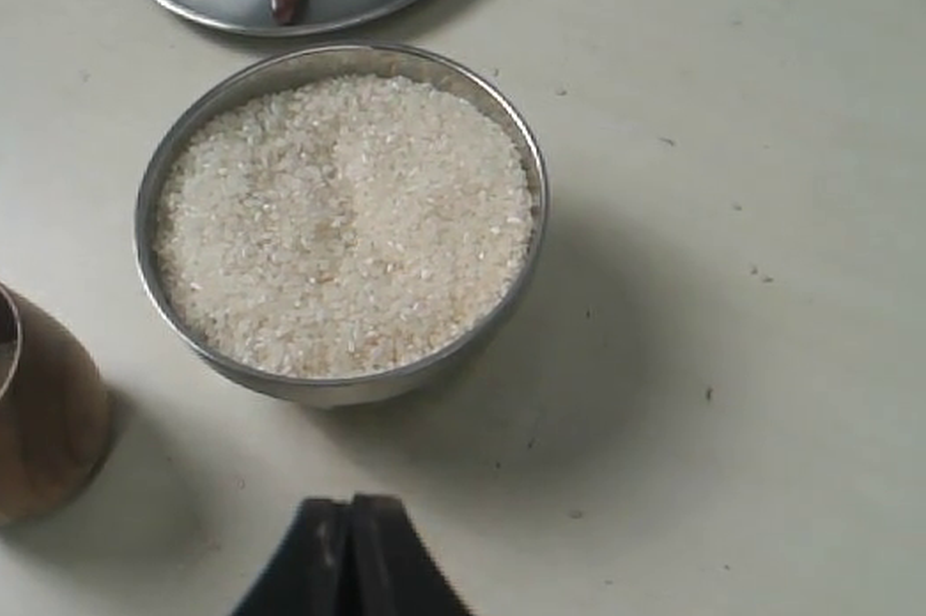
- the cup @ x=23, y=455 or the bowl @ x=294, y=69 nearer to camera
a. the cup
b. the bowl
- a.
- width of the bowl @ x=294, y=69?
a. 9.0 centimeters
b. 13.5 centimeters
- b.
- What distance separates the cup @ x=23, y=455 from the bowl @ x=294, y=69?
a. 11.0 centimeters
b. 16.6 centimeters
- b.
